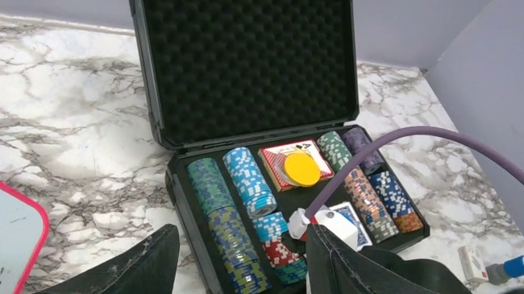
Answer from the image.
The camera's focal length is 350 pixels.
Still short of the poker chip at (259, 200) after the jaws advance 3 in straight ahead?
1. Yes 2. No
1
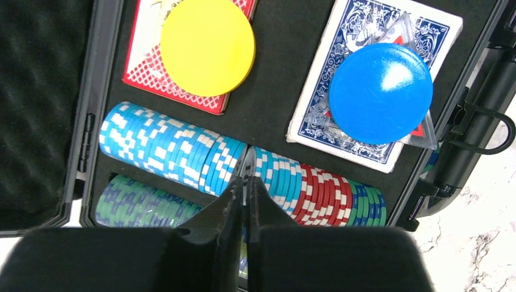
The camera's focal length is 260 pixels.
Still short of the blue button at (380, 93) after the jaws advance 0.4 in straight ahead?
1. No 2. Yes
2
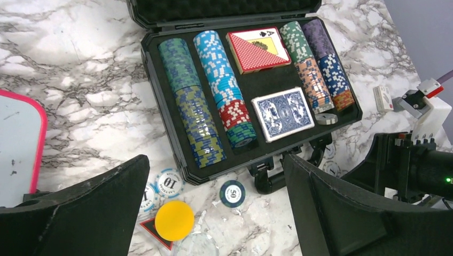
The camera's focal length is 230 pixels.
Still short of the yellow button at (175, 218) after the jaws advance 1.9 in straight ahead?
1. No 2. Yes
1
